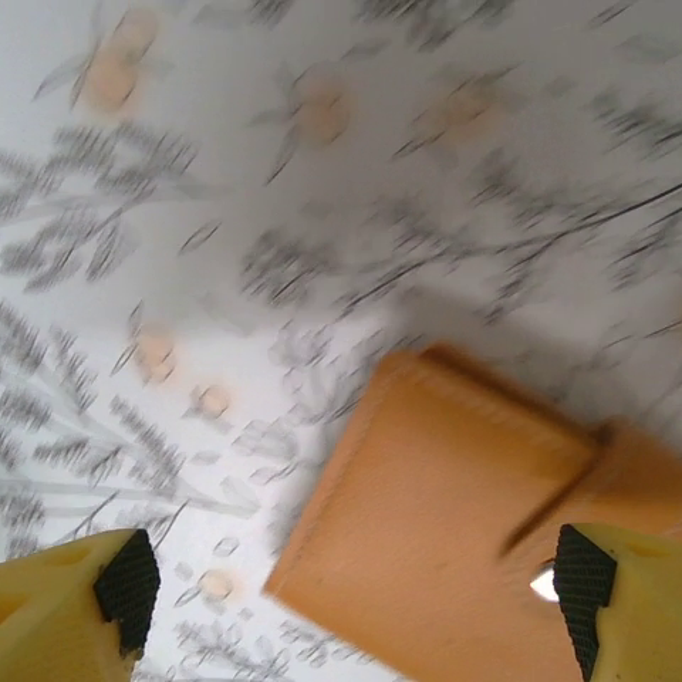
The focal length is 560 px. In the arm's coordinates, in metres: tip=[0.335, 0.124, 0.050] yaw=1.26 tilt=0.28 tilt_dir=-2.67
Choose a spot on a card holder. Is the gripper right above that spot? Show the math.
Card holder: pixel (455, 476)
Where the gripper would land: (379, 480)
Offset right in the picture ≈ 0.016 m
Offset up in the picture ≈ 0.003 m
Picture right, in the arm's axes = (cos(yaw), sin(yaw)) = (cos(1.26), sin(1.26)) = (0.306, 0.952)
Picture up, in the arm's axes = (-sin(yaw), cos(yaw)) = (-0.952, 0.306)
Move = offset right × picture right + offset up × picture up = 0.016 × (0.306, 0.952) + 0.003 × (-0.952, 0.306) = (0.002, 0.016) m
New position = tip + move = (0.335, 0.124) + (0.002, 0.016) = (0.337, 0.140) m
Distance to move = √(0.002² + 0.016²) = 0.016 m
Lined up (within 0.02 m)? 0.016 < 0.02, so yes
